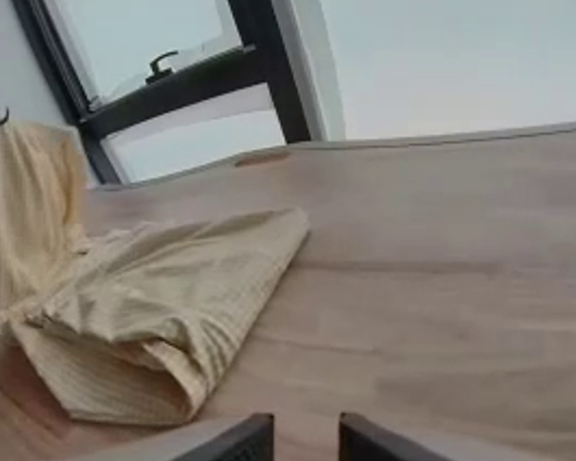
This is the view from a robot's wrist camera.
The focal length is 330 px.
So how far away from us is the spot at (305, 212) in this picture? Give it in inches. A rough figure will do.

15 in.

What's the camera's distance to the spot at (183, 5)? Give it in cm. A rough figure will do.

85 cm.

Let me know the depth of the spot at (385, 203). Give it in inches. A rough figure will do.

13 in.

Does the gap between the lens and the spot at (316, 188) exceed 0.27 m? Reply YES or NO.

YES.

